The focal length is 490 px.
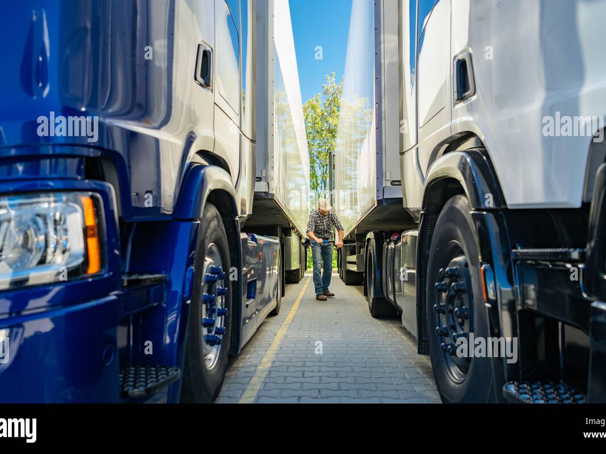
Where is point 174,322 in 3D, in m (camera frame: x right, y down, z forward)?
(-0.58, 0.43, 2.22)

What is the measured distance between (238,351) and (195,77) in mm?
2039

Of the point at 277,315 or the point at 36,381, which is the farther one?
the point at 277,315

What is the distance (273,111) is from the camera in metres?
5.75

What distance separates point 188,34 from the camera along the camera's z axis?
99.7 inches

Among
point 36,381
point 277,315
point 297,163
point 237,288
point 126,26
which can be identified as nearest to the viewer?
point 36,381

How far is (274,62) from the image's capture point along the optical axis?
19.5 feet

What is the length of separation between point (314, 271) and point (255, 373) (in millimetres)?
5453

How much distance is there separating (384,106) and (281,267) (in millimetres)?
4396

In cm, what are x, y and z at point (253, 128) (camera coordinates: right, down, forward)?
(-47, -93, 464)

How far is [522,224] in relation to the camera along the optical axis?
2.16 m

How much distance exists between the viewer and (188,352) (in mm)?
2492

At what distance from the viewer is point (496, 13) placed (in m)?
2.26

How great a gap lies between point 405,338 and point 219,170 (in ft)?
11.8

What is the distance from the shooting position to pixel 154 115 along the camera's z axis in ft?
7.00

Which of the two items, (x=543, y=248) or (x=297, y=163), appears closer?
(x=543, y=248)

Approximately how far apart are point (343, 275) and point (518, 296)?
474 inches

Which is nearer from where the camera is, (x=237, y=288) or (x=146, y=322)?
(x=146, y=322)

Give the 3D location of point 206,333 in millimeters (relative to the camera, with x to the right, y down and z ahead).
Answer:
(-579, 641, 2953)

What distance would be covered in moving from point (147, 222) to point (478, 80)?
5.91 ft

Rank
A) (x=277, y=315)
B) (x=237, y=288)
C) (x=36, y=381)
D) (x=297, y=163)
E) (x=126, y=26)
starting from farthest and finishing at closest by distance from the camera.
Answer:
(x=297, y=163)
(x=277, y=315)
(x=237, y=288)
(x=126, y=26)
(x=36, y=381)

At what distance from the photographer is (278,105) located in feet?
21.0

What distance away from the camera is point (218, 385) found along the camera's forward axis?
3151mm
